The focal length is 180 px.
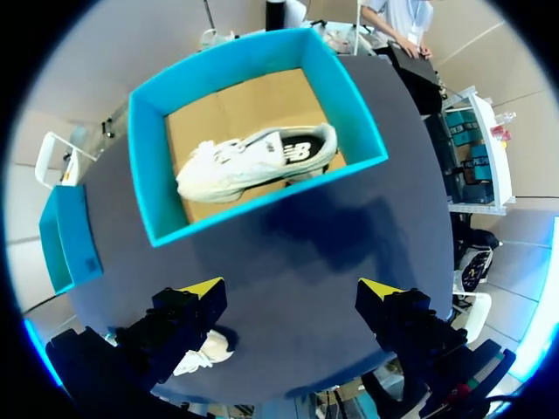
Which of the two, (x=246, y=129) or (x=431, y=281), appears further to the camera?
(x=431, y=281)

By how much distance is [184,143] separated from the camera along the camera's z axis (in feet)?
1.089

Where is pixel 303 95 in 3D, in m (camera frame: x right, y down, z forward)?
(0.026, -0.269, 0.352)

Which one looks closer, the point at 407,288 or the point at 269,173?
the point at 269,173

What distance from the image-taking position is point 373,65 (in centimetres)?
37.3

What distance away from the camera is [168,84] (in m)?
0.225

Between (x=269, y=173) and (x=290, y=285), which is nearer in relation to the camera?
(x=269, y=173)

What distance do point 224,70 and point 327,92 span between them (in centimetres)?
21.5

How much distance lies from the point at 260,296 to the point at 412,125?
59.3cm

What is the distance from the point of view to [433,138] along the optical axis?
1.015 m

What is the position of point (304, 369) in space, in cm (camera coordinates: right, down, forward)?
(3.6, 45.2, 39.4)

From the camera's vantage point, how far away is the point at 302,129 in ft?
0.897

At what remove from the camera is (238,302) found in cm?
36.7

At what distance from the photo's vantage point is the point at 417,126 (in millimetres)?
392

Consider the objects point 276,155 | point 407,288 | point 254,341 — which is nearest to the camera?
point 276,155

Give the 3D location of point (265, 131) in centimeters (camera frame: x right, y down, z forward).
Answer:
(-3.9, -12.3, 24.9)

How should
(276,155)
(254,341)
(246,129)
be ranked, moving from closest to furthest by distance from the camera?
1. (276,155)
2. (246,129)
3. (254,341)

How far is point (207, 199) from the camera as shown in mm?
305

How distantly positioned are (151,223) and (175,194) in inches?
4.84

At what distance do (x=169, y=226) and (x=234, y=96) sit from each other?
1.002ft

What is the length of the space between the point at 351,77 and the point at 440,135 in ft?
3.663

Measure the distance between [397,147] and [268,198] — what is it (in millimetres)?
369

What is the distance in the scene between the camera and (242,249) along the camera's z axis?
361mm
